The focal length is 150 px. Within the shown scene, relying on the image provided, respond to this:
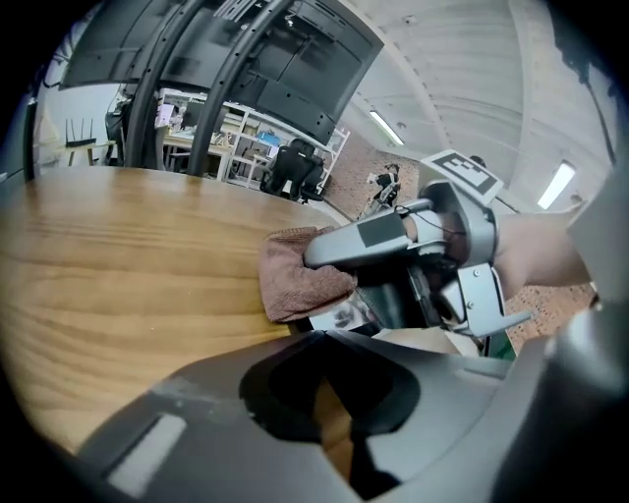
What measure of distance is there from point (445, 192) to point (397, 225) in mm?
47

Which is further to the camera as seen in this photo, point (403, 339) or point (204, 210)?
point (204, 210)

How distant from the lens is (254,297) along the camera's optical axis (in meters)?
0.14

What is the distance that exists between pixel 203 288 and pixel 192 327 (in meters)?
0.04

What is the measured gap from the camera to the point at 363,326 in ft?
0.51

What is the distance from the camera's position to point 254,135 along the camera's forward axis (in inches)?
89.08

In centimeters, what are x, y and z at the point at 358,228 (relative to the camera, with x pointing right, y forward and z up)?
(2.8, 10.7, 2.0)

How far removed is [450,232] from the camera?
8.6 cm

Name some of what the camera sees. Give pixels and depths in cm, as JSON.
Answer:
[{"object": "cloth", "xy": [301, 275], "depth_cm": 11.2}]

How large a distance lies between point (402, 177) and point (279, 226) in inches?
155.89

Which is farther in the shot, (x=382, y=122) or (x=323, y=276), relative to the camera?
(x=382, y=122)

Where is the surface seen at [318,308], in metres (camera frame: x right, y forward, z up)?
(-0.001, 0.117, -0.044)

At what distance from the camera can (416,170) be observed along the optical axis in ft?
9.33

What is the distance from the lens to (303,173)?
177.8 centimetres

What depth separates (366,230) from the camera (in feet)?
0.34

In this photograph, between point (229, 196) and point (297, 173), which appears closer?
point (229, 196)

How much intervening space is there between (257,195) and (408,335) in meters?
0.46

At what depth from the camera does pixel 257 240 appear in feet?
0.70
